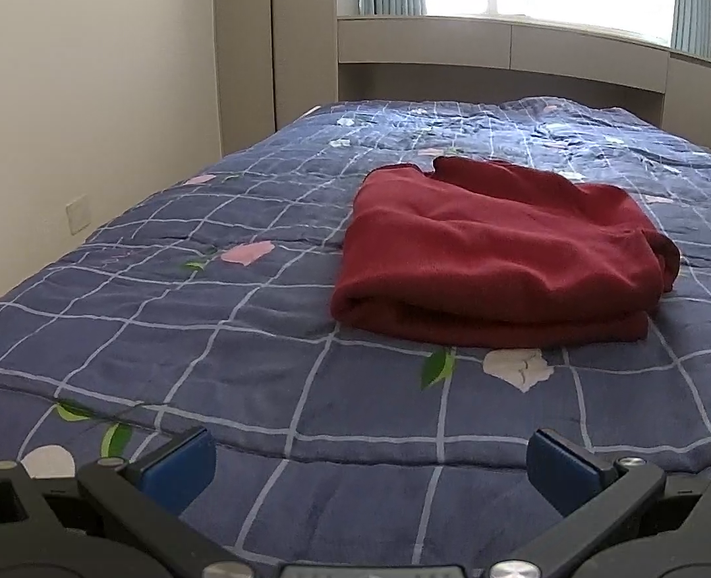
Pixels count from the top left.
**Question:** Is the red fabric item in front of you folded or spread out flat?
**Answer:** Folded up

**Question:** How far from the camera would you say the spot at (225, 77) is (meters)? Reply in plain English.
**Answer:** From the lens, the spot at (225, 77) is about 2.006m away.

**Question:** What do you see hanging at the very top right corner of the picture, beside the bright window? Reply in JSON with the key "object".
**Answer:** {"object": "curtain"}

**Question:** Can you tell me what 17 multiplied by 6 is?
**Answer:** 17 multiplied by 6 is 102.

**Question:** The spot at (394, 113) — depth (meters)? Reply in plain English.
**Answer:** The range from the camera to the spot at (394, 113) is 1.210m.

**Question:** How far back from the lens is the blue checked quilt at (209, 333) (meters)? Reply in plain English.
**Answer:** The blue checked quilt at (209, 333) is at a depth of 0.289m.

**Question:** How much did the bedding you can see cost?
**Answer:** Can't tell from a photo

